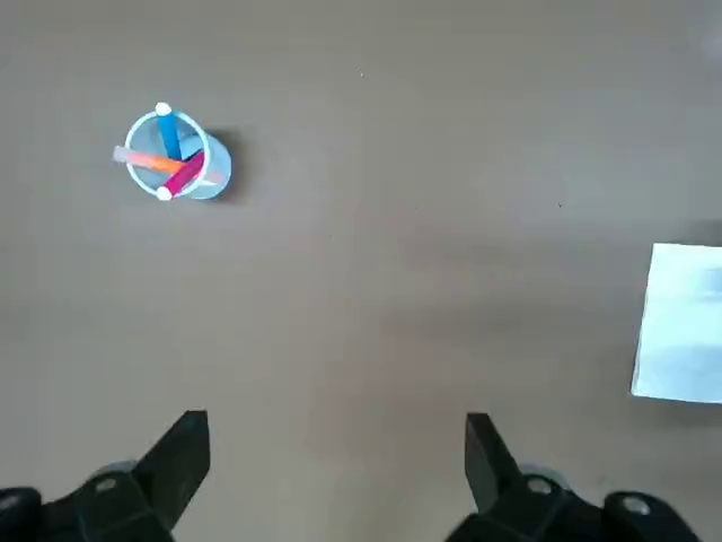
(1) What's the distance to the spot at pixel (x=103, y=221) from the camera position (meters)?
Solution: 0.572 meters.
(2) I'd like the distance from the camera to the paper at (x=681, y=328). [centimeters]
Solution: It's 58.6 centimeters away.
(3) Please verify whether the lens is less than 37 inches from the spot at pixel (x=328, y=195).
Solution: Yes
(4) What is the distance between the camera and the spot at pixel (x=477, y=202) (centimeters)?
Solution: That's 56.6 centimeters.
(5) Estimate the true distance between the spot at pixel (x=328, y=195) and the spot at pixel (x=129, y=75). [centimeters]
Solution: Around 29.3 centimeters, point to point.
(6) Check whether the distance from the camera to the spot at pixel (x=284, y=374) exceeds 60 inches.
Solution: No
